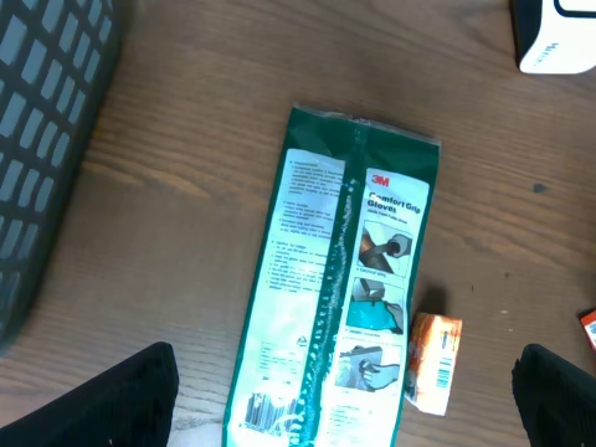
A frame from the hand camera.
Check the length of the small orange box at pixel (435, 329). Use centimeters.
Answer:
My estimate is 7.4 cm.
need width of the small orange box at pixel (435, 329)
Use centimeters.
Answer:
Best guess: 3.5 cm.
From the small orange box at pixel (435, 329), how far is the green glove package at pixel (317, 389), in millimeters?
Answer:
Close to 104 mm.
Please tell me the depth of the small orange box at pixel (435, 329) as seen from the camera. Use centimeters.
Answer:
Roughly 32.2 cm from the viewpoint.
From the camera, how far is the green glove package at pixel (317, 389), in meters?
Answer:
Approximately 0.310 m.
